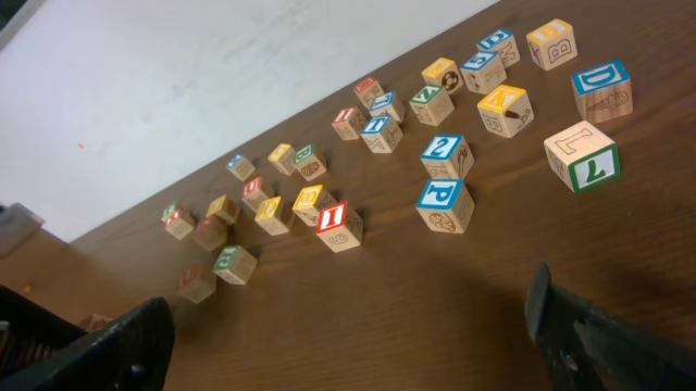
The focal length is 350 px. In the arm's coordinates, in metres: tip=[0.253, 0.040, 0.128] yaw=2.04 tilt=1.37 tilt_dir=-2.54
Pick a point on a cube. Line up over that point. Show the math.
Cube: at (506, 112)
Going straight down, the gripper lands: below the image
Offset right in the image ≈ 0.091 m
Offset up in the image ≈ 0.220 m
Image right, in the arm's axes = (cos(yaw), sin(yaw)) = (cos(2.04), sin(2.04)) = (-0.452, 0.892)
Image up, in the arm's axes = (-sin(yaw), cos(yaw)) = (-0.892, -0.452)
Move = offset right · image right + offset up · image up = 0.091 · (-0.452, 0.892) + 0.220 · (-0.892, -0.452) = (-0.237, -0.018) m
Target = tip + move = (0.253, 0.040) + (-0.237, -0.018) = (0.016, 0.022) m
Distance to move = √((-0.237)² + (-0.018)²) = 0.238 m
Lined up before moving (within 0.02 m)? 0.238 ≥ 0.02, so no
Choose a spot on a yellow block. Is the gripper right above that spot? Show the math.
Yellow block: at (557, 27)
Going straight down, the gripper lands: below the image
Offset right in the image ≈ 0.169 m
Offset up in the image ≈ 0.299 m
Image right, in the arm's axes = (cos(yaw), sin(yaw)) = (cos(2.04), sin(2.04)) = (-0.452, 0.892)
Image up, in the arm's axes = (-sin(yaw), cos(yaw)) = (-0.892, -0.452)
Move = offset right · image right + offset up · image up = 0.169 · (-0.452, 0.892) + 0.299 · (-0.892, -0.452) = (-0.343, 0.016) m
Target = tip + move = (0.253, 0.040) + (-0.343, 0.016) = (-0.090, 0.056) m
Distance to move = √((-0.343)² + 0.016²) = 0.343 m
Lined up (within 0.02 m)? 0.343 ≥ 0.02, so no
